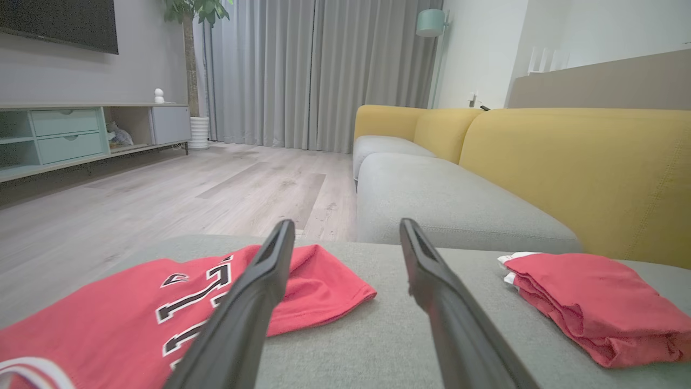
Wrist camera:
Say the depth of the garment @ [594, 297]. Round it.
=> 26 centimeters
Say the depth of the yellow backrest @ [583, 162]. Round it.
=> 75 centimeters
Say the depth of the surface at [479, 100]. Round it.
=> 206 centimeters
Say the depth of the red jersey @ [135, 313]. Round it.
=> 20 centimeters
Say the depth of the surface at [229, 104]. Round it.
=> 354 centimeters
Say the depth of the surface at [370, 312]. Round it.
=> 28 centimeters
